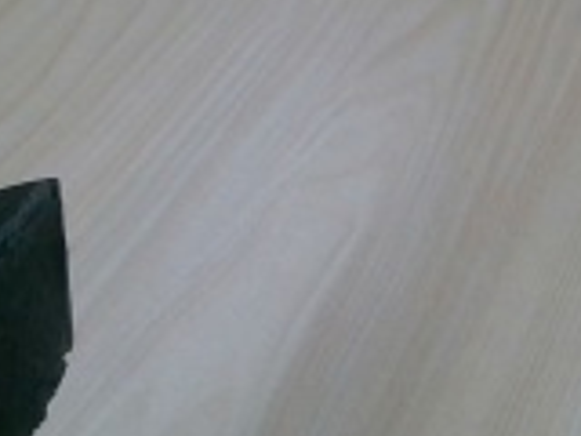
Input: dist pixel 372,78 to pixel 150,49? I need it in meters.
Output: 0.089 meters
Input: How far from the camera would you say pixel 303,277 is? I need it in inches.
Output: 10.3 inches
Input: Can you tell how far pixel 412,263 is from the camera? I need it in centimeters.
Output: 26.3 centimeters
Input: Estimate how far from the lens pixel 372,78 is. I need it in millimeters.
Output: 302 millimeters
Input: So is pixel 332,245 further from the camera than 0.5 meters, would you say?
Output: No
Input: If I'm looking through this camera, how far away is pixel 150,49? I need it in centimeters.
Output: 31.2 centimeters
